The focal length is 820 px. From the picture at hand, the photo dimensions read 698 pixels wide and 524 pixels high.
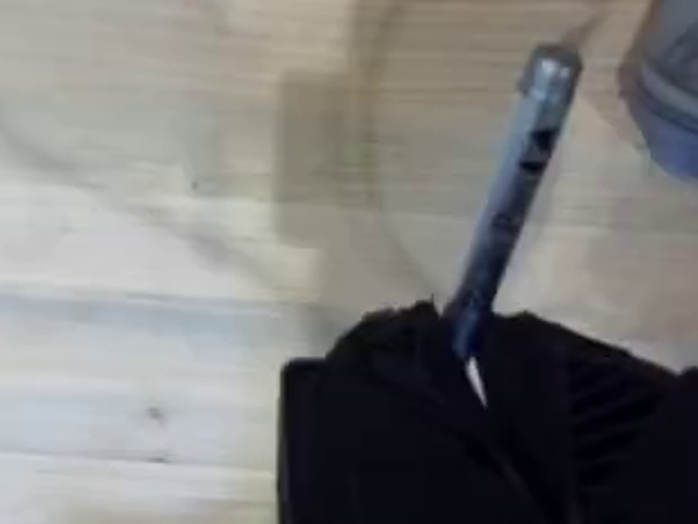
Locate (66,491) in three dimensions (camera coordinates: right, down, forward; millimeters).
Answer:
(-139, 113, 392)

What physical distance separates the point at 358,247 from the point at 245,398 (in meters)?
0.091

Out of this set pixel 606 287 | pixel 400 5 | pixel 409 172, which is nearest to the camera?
pixel 400 5

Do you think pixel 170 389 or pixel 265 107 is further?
pixel 170 389

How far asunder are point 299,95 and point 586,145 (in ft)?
0.375

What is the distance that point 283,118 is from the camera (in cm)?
32.0

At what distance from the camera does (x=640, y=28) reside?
1.036 feet

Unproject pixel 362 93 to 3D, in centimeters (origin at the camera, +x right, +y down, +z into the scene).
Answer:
(0.5, -6.5, 31.8)

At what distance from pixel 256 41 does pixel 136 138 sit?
0.061 m

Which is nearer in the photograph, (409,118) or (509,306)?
(409,118)

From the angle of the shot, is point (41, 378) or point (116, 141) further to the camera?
point (41, 378)

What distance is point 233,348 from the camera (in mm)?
364

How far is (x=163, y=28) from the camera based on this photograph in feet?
0.989

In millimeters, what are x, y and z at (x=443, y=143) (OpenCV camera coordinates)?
(37, -47, 330)

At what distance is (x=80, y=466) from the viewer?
1.269ft

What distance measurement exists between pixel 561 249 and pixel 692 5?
0.106 metres

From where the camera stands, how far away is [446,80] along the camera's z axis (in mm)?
318

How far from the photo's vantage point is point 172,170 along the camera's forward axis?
0.326m

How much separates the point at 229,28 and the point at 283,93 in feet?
0.105

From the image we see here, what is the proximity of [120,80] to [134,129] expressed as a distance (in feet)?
0.065

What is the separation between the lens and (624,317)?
0.370 meters

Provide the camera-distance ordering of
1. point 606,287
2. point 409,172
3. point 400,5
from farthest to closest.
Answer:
point 606,287, point 409,172, point 400,5

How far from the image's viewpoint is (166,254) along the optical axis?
34.2 centimetres
